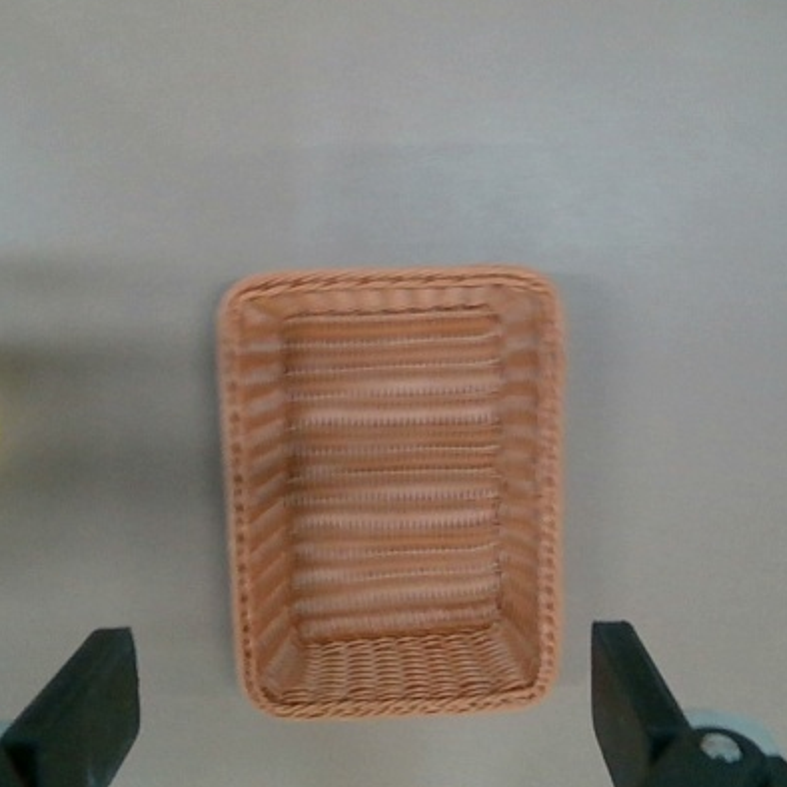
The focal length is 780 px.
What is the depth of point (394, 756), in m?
0.656
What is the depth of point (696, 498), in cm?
63.4
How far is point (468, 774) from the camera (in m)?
0.660
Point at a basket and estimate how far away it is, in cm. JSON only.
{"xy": [392, 398], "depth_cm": 61.7}
